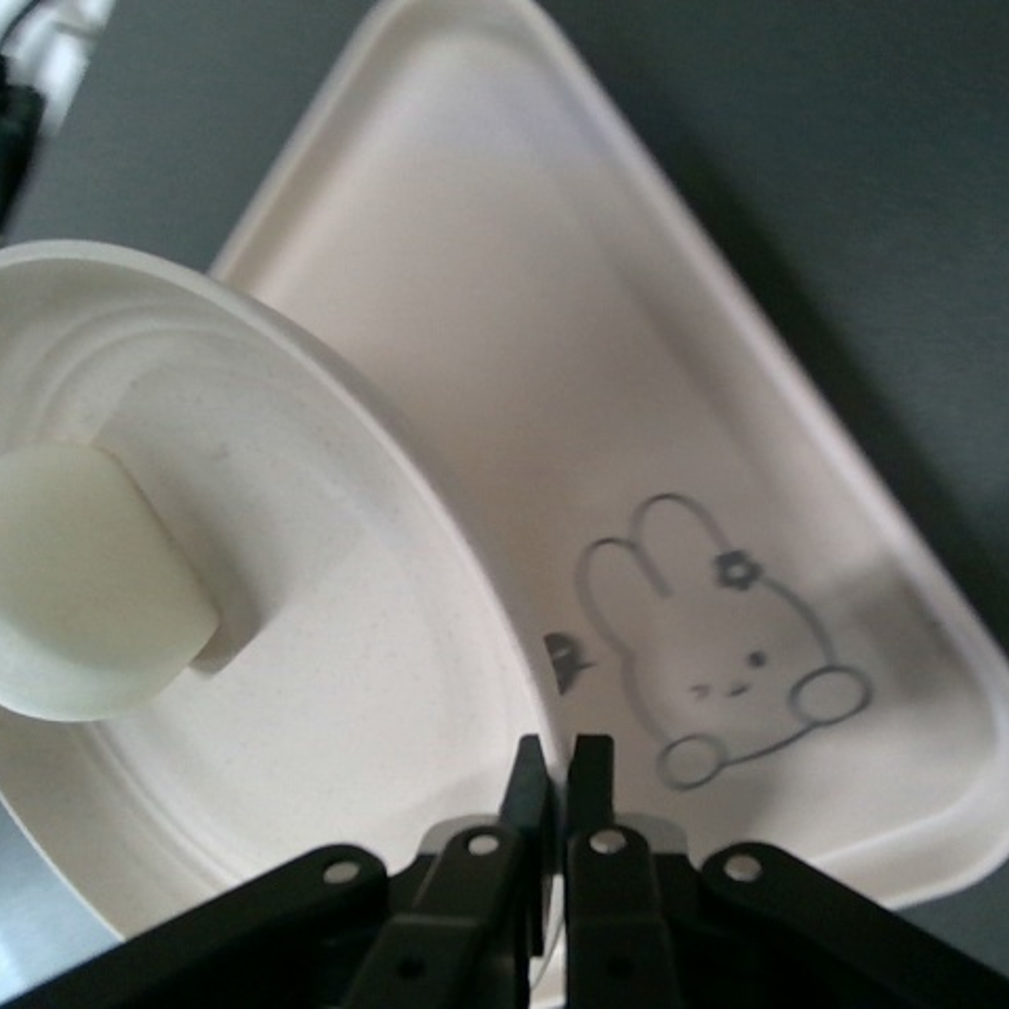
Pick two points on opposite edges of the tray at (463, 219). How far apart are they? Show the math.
Physical span ≈ 22.7 cm
Opposite edges: (330, 78), (949, 891)
Apparent span = √((949 − 330)² + (891 − 78)²) = 1022 px
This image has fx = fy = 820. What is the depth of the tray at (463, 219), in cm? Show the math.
Depth = focal length × physical span ÷ apparent span = 820 × 22.7 ÷ 1022 = 18.2 cm
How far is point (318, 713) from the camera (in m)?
0.186
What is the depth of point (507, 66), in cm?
17.8
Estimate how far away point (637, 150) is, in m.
0.163
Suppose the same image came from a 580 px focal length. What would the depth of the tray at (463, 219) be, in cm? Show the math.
Depth = focal length × physical span ÷ apparent span = 580 × 22.7 ÷ 1022 = 12.9 cm
